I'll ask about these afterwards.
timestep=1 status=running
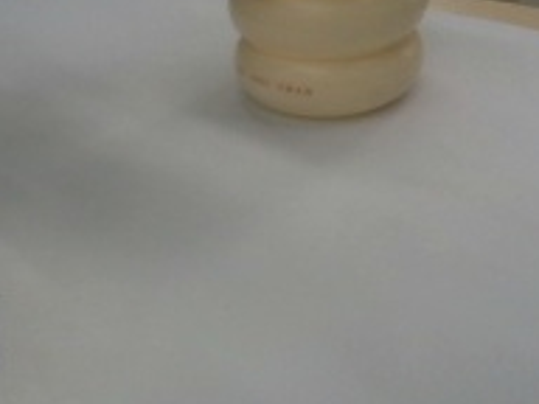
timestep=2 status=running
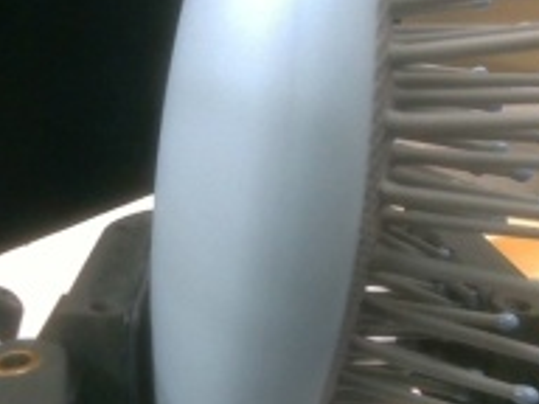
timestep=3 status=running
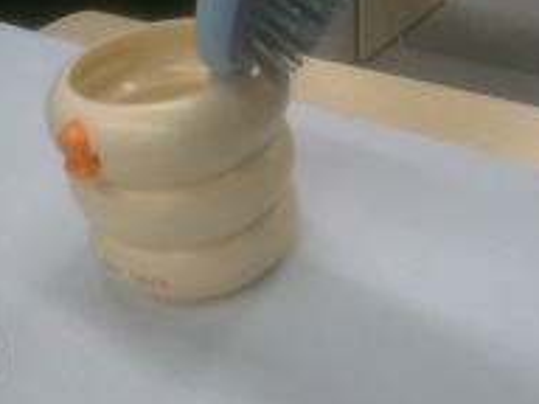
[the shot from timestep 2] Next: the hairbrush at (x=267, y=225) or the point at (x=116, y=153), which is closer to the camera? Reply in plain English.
Pretty sure it's the hairbrush at (x=267, y=225).
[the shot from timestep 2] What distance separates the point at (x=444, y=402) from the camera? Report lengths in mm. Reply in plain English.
I'd say 76mm.
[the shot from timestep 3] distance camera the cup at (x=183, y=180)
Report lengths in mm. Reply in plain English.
238mm, roughly.
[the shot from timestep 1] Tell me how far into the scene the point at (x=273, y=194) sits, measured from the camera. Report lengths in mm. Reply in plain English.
Looks like 274mm.
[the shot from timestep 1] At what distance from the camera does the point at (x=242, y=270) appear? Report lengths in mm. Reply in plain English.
Close to 234mm.
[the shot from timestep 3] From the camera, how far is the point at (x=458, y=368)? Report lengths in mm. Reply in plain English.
Around 243mm.
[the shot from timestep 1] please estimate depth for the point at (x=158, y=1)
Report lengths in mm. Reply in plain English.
Its depth is about 505mm.
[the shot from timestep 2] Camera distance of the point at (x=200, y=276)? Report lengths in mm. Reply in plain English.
63mm, roughly.
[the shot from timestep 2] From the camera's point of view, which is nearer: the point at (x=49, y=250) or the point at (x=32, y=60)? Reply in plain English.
It looks like the point at (x=49, y=250) is nearer.
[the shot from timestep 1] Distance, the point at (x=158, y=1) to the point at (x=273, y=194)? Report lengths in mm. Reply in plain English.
They're about 299mm apart.
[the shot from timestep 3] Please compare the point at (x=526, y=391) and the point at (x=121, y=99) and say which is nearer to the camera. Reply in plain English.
The point at (x=526, y=391) is nearer.
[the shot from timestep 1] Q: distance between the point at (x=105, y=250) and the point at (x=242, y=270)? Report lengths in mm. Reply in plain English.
My estimate is 59mm.
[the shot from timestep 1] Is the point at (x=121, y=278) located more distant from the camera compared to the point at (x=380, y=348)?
Yes
